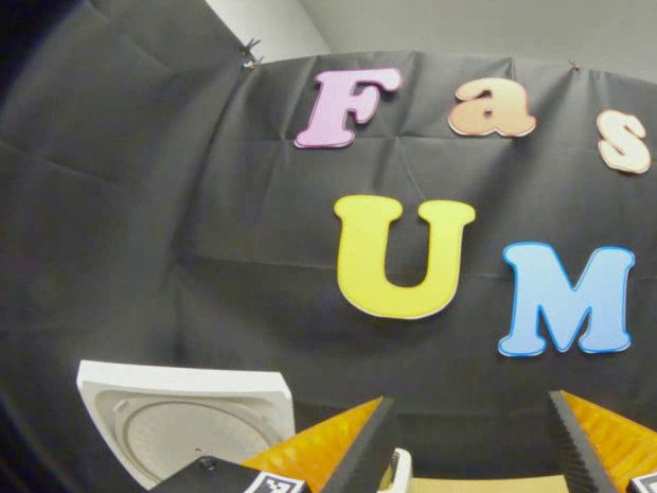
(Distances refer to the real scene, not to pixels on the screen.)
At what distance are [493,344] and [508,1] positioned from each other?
2300mm

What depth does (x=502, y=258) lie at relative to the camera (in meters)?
0.744

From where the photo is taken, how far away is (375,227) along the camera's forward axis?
0.869 m

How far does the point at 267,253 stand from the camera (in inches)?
37.35

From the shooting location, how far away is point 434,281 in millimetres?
788

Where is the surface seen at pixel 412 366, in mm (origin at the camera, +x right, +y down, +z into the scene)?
(189, 337, 772)

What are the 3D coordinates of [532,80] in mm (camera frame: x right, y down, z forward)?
(594, -635, 826)

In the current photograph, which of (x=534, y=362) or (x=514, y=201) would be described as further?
(x=514, y=201)

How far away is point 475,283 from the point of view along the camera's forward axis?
0.756m

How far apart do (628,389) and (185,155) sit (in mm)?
1494

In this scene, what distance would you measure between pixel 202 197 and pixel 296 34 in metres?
1.762

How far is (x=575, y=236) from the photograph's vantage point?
0.677 m

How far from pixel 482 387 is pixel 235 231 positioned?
0.829 meters

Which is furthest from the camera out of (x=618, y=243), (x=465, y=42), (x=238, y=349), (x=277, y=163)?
(x=465, y=42)

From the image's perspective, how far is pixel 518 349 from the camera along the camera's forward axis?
2.257ft

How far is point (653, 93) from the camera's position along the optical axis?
63.0cm

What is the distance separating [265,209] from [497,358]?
780 millimetres

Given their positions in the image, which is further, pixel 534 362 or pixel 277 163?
pixel 277 163

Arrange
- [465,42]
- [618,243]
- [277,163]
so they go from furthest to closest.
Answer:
[465,42]
[277,163]
[618,243]

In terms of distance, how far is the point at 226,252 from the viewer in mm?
982

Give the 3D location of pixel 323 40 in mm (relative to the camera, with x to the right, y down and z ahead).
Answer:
(-237, -1876, 2353)

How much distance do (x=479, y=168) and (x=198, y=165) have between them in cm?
88.6

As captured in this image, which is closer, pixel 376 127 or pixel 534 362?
pixel 534 362
